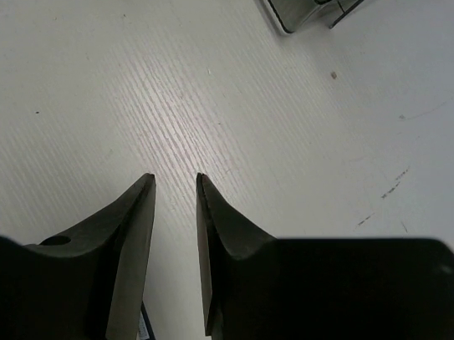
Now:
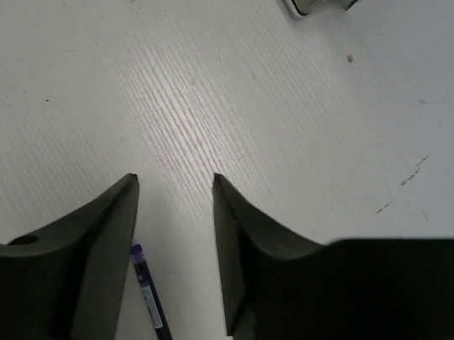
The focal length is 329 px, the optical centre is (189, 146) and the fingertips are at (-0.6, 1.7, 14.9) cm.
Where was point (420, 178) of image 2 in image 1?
[400, 191]
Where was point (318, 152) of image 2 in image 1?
[303, 166]
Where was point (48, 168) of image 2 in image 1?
[36, 179]
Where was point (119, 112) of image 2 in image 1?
[108, 124]
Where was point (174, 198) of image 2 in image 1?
[162, 210]
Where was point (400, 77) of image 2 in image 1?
[382, 93]
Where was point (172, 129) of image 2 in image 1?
[161, 142]
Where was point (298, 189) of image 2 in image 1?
[283, 201]
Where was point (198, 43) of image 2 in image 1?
[187, 58]
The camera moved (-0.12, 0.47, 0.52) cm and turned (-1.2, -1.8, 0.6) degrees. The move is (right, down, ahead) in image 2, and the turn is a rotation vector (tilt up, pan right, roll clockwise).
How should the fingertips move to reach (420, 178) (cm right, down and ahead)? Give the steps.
In image 1: (400, 191)
Lens distortion: small
With the camera's turn undone = (400, 191) rotated by (1.2, 1.8, -0.6) degrees = (415, 183)
Shift in x = 415 - 420 = -5 px, too small to triangulate
Depth by eye ~ 27.1 cm
Right of the camera ~ 19.3 cm
Down from the camera ~ 2.7 cm
Offset = (right, down, depth) - fingertips = (19.3, 2.7, 27.1) - (-0.6, 1.7, 14.9) = (19.9, 1.0, 12.2) cm
Would closing now pinch that exact spot? no
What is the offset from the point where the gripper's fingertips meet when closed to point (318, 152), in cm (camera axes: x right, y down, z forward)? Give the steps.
In image 1: (303, 166)
Lens distortion: small
With the camera's turn undone = (303, 166) rotated by (1.2, 1.8, -0.6) degrees = (315, 158)
Shift in y = 158 - 152 = 6 px, too small to triangulate
Depth by eye ~ 26.4 cm
Right of the camera = (x - centre x) * depth / focal length = (318 - 189) * 26.4 / 329 = 10.4 cm
Down from the camera = (y - centre y) * depth / focal length = (152 - 146) * 26.4 / 329 = 0.5 cm
Offset = (right, down, depth) - fingertips = (10.4, 0.5, 26.4) - (-0.6, 1.7, 14.9) = (11.0, -1.2, 11.5) cm
Would closing now pinch that exact spot? no
